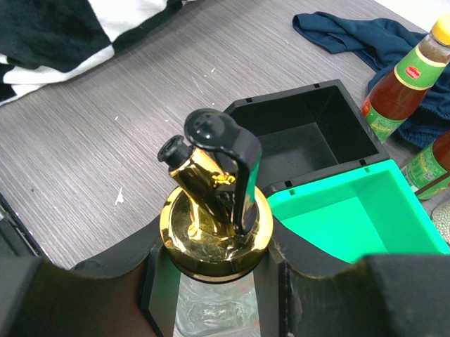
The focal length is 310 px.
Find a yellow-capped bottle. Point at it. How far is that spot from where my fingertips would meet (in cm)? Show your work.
Where the fingertips would meet: at (215, 209), depth ≈ 14.9 cm
Yellow-capped bottle: at (396, 95), depth ≈ 32.7 cm
Ahead = object depth - fingertip depth = 32.7 - 14.9 = 17.8 cm
Right of the fingertips ≈ 19.2 cm
Down from the fingertips ≈ -10.2 cm
Distance = √(ahead² + right² + down²) = √(17.8² + 19.2² + (-10.2)²) = 28.1 cm
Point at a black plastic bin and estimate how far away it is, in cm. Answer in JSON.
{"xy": [305, 121], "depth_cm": 42.6}
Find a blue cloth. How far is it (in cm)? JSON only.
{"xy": [377, 38], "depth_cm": 48.6}
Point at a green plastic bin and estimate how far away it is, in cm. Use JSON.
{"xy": [355, 212], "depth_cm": 37.9}
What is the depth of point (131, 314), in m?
0.064
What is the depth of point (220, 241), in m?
0.094
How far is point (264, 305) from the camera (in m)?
0.101
